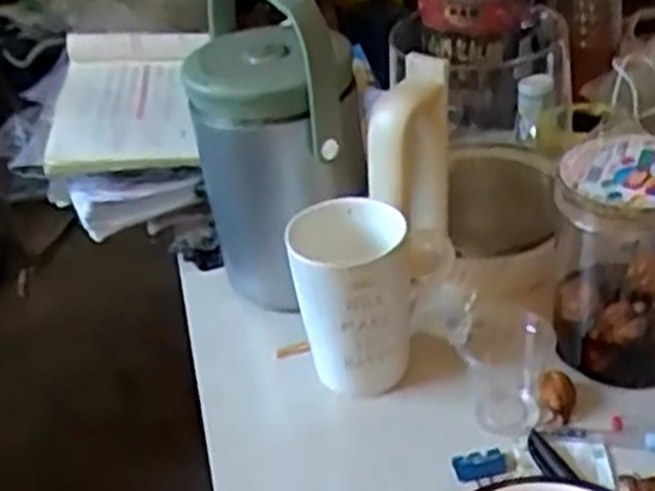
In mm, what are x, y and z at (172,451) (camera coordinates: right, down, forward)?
(-195, 261, 1172)

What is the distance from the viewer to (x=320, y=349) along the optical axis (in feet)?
2.14

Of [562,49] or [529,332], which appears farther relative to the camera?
[562,49]

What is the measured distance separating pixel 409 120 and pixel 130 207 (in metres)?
0.33

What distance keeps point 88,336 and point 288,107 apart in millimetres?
962

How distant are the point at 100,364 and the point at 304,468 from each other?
0.95m

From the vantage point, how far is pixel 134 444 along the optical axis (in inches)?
48.16

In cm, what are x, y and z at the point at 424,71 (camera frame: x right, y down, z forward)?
(6.9, -12.3, 64.9)

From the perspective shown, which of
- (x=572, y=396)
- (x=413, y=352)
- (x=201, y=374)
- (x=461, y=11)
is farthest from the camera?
(x=461, y=11)

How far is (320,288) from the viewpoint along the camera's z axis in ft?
2.03

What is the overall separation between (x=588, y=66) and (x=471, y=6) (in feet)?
0.49

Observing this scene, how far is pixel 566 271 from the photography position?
2.197 feet

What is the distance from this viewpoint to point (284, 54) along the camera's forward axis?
2.243 feet

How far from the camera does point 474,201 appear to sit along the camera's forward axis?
738 mm

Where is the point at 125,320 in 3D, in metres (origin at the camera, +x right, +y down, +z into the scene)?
(-0.327, 0.122, 1.506)

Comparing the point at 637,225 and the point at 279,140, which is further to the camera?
the point at 279,140

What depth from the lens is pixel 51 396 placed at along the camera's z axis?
4.579 ft

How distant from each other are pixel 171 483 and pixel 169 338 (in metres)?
0.38

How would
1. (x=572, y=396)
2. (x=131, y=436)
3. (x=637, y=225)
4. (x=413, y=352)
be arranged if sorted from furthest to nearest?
(x=131, y=436)
(x=413, y=352)
(x=572, y=396)
(x=637, y=225)

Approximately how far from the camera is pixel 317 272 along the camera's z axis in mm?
613

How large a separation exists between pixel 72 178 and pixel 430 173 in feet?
1.24

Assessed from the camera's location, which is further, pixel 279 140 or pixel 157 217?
pixel 157 217

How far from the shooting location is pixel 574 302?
64.5 cm
